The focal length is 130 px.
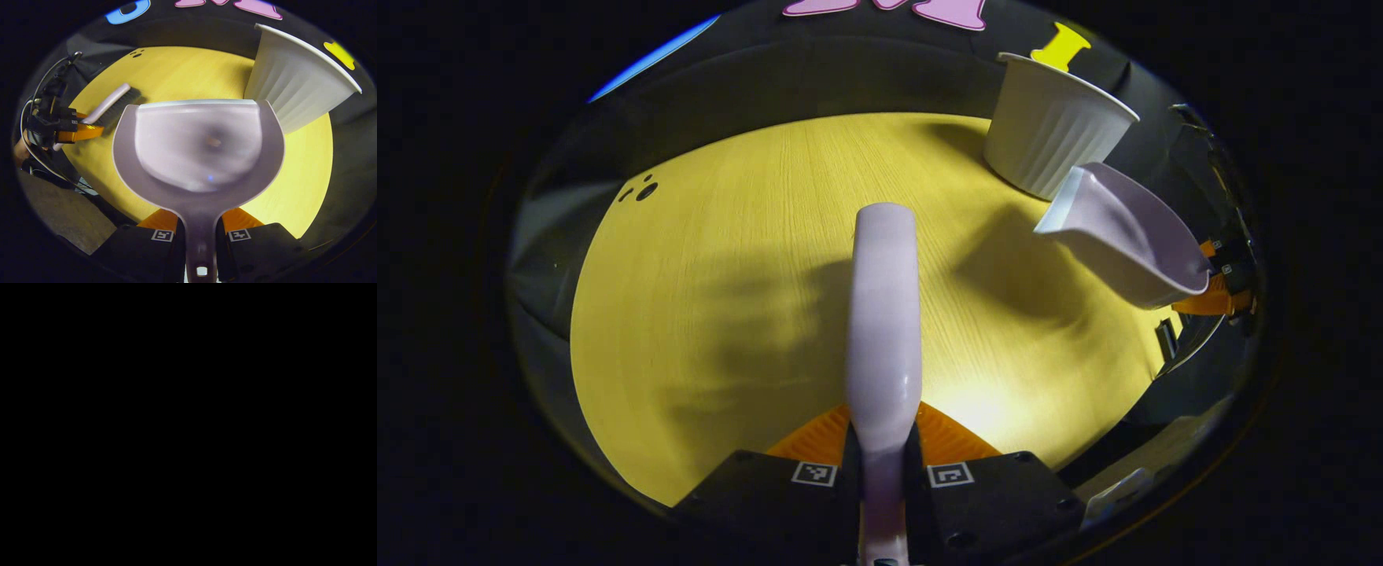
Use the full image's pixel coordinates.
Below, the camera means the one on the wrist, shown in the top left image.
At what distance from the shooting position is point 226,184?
159 millimetres

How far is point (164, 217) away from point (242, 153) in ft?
0.46

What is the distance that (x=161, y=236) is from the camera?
0.06m

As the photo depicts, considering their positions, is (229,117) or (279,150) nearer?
(279,150)

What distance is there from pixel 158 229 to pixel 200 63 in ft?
1.69

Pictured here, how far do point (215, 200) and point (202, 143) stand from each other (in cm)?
9.2

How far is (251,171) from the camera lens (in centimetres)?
15.8

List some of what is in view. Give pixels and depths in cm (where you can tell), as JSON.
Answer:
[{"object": "dustpan", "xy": [199, 149], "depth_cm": 17.9}, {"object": "bin", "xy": [297, 86]}]

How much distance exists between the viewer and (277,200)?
205 mm

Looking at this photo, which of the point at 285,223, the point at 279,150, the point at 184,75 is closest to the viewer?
the point at 279,150

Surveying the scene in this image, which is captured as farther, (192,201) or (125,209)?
(125,209)

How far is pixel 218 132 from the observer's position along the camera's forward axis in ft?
0.59

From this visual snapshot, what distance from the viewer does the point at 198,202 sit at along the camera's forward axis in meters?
0.13

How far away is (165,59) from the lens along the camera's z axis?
0.42m

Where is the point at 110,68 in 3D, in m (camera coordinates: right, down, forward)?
(-0.424, -0.437, 0.460)

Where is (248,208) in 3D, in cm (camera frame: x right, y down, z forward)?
(12.7, 16.3, 21.1)

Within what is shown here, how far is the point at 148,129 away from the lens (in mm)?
197

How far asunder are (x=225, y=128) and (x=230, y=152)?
0.04 metres
